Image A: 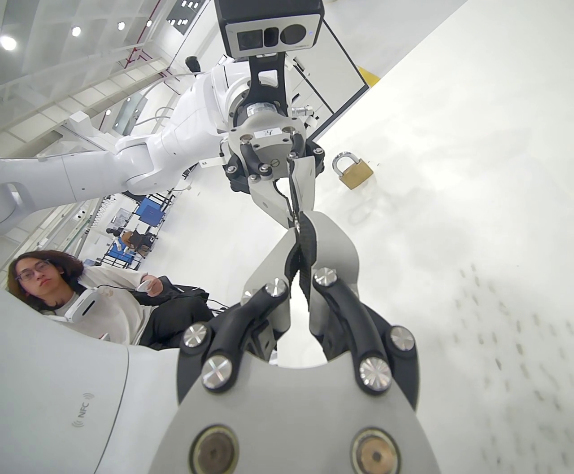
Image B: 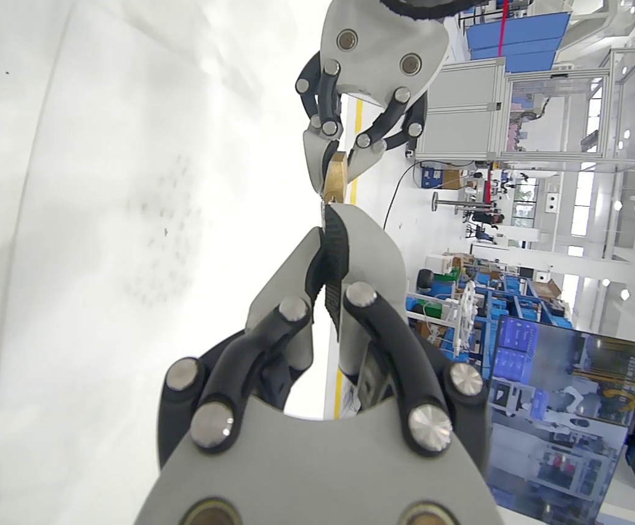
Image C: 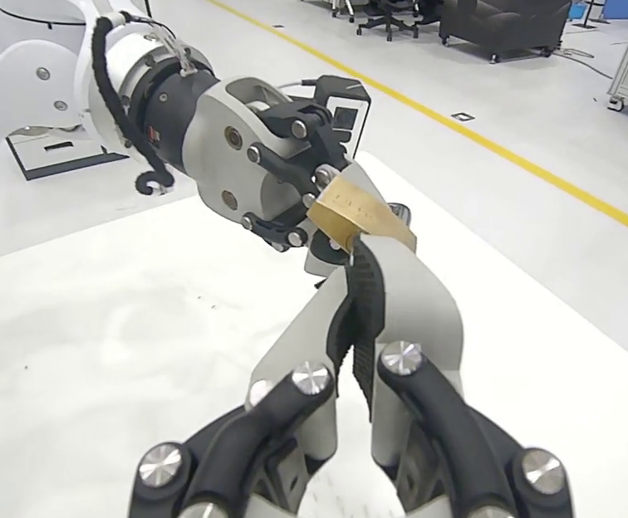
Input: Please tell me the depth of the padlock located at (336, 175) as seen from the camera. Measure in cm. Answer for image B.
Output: I'd say 17.2 cm.
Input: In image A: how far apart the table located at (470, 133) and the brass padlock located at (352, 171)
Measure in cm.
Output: Straight line: 14.9 cm.
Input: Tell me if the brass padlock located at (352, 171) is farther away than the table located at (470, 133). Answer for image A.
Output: yes
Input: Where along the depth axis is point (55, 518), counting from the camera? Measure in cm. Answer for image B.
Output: Close to 24.6 cm.
